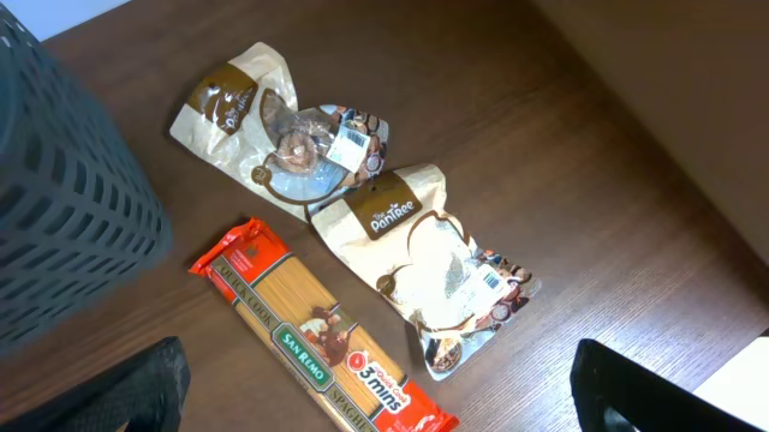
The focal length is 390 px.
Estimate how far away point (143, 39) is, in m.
0.522
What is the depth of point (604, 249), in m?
0.469
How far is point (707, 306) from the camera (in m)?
0.455
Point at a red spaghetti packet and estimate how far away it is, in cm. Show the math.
Position in the image: (353, 379)
Opposite edges: (294, 375), (352, 318)
Span in pixels = √((352 - 294)² + (375 - 318)²) = 81 px
Actual span ≈ 8.1 cm
Distance from the camera = focal length · actual span / span in pixels = 390 · 8.1 / 81 = 39.0 cm
